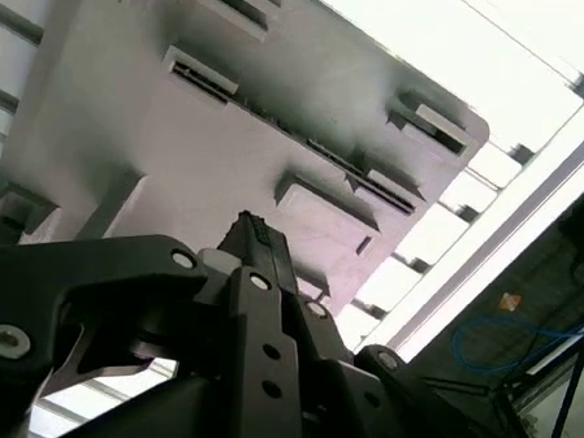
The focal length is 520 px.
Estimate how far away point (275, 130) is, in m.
0.27
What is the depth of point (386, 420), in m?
0.09
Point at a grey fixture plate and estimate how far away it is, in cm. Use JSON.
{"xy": [112, 115], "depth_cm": 26.8}
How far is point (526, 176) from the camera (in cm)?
27.2
